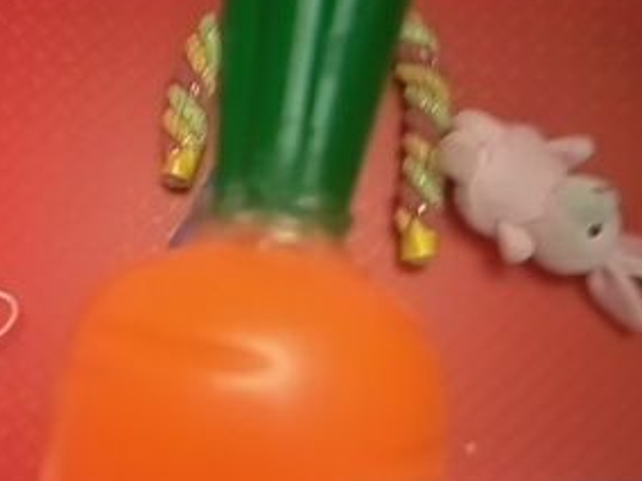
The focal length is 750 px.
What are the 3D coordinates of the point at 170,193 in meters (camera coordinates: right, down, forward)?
(-0.059, -0.020, 0.298)

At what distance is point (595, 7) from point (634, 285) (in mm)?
121

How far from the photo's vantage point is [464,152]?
0.29 metres

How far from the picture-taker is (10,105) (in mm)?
299

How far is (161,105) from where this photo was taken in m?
0.30

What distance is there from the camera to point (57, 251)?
0.947 ft

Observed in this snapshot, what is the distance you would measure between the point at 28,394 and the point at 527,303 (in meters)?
0.20

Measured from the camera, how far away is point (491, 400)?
29.6cm

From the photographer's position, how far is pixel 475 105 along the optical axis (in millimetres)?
322

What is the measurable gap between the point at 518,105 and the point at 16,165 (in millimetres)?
206

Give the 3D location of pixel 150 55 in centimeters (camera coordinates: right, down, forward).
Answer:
(-6.9, -7.6, 30.9)

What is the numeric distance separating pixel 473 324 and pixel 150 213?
0.14 m

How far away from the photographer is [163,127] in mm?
294

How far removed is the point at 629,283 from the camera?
0.29 meters

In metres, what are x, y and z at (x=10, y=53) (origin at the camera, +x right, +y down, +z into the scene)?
(-0.127, -0.079, 0.303)

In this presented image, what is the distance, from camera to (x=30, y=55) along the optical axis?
304 millimetres
